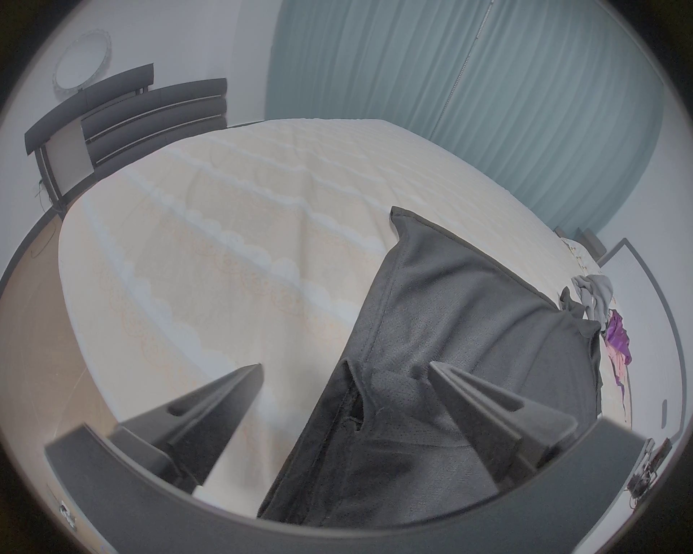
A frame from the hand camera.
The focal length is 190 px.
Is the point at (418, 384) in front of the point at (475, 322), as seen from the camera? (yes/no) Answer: yes
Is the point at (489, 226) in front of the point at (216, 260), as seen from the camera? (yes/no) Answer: no
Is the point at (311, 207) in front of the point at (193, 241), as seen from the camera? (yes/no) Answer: no
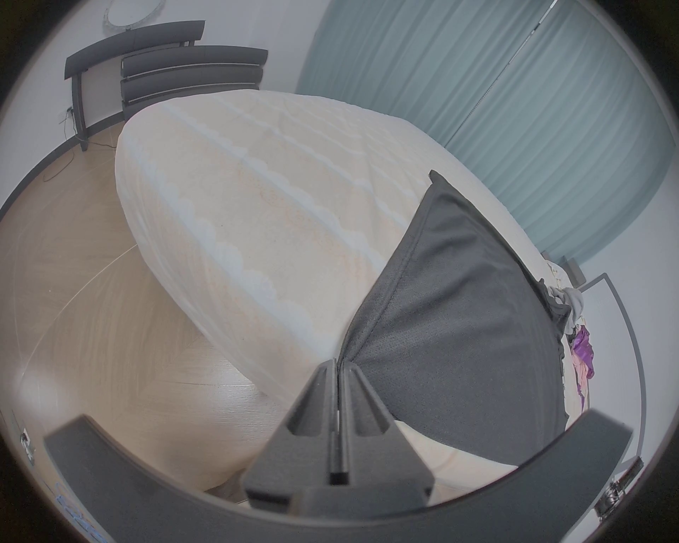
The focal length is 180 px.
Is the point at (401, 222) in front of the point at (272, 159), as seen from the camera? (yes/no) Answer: no
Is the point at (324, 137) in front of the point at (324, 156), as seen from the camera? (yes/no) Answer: no
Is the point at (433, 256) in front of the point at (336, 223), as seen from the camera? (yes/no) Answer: no
